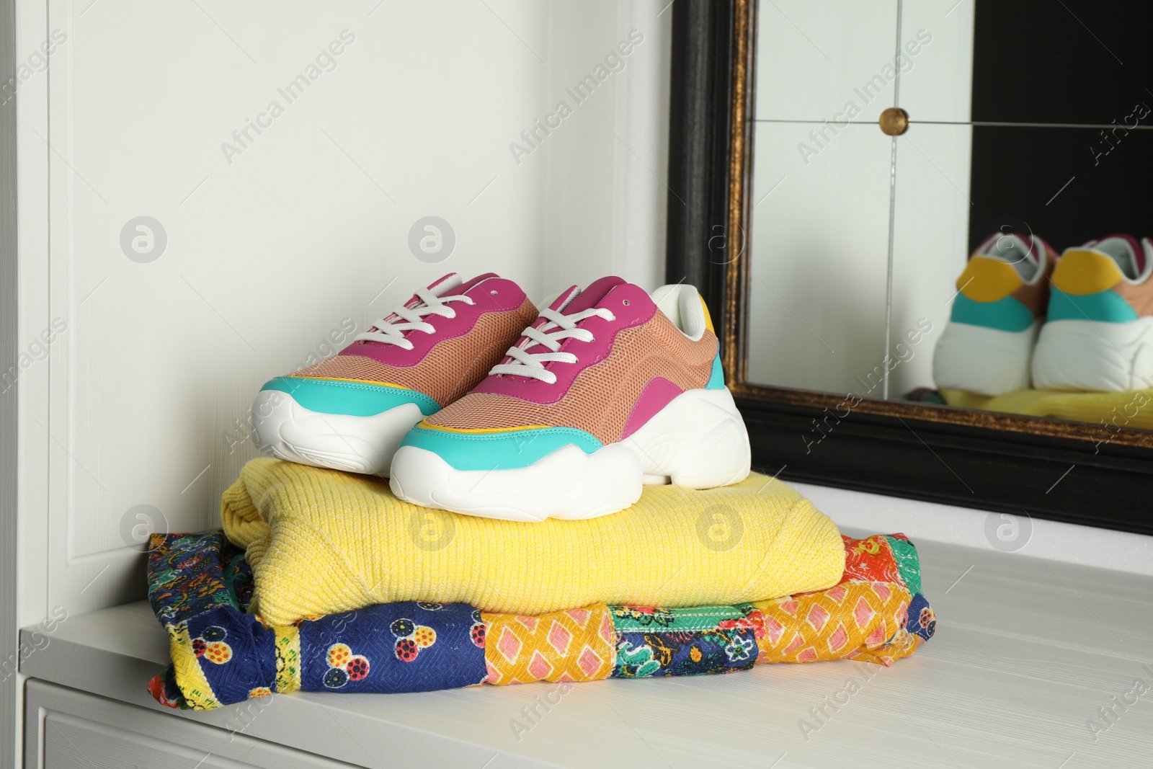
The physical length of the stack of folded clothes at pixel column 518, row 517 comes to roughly 19.6 inches.
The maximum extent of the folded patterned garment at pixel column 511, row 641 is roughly 19.4 inches.
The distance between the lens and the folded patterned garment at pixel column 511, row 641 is 39.2 inches.
